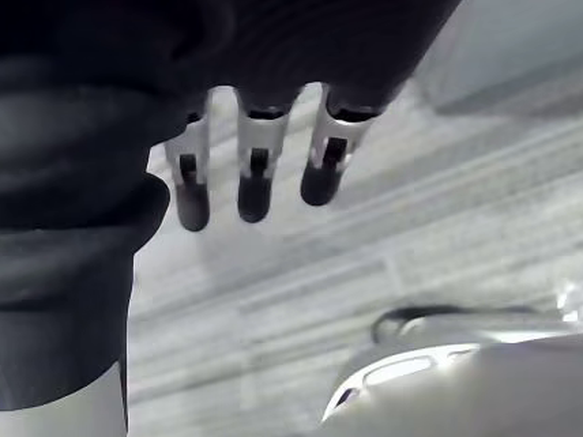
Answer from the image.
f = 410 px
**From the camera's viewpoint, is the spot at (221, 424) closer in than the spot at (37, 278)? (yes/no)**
No.

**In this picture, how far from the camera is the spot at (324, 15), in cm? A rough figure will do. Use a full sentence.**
From the viewpoint of this photo, the spot at (324, 15) is 7 centimetres away.

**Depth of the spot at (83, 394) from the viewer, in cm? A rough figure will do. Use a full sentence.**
Measured from the camera, the spot at (83, 394) is 6 centimetres away.

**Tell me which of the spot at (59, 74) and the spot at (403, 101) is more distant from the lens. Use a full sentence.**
Of the pair the spot at (59, 74) and the spot at (403, 101), the one farther out is the spot at (403, 101).

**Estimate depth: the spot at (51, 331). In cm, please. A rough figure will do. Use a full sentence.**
The picture puts the spot at (51, 331) at a depth of 6 centimetres.

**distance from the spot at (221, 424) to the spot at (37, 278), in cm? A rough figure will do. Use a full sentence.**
The distance of the spot at (221, 424) from the spot at (37, 278) is about 62 centimetres.

